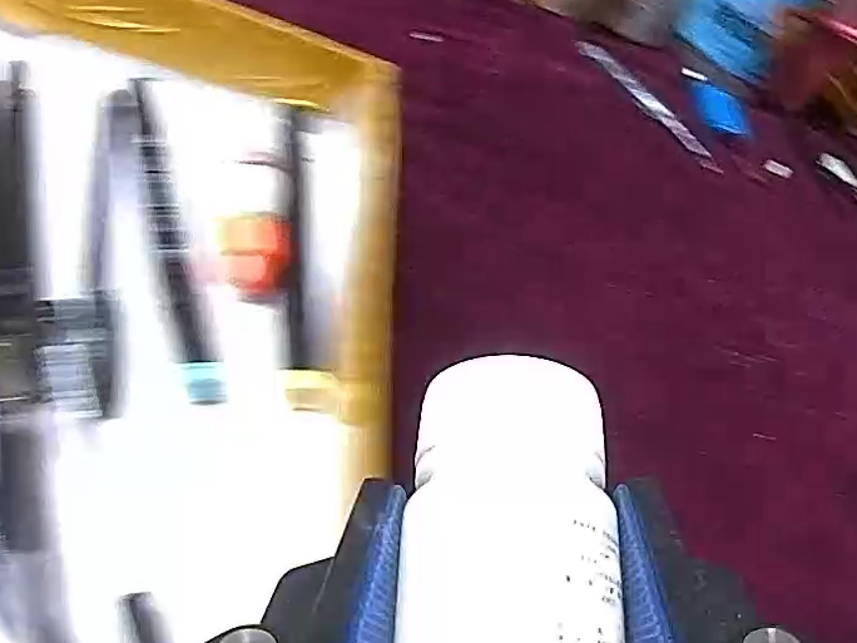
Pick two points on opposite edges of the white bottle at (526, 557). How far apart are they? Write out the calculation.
Actual size ≈ 3.0 cm
Endpoints: (400, 557), (618, 557)
Size in pixels = 618 − 400 = 218 px
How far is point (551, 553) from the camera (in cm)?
9.9
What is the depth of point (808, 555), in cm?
28.8
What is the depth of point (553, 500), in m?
0.11
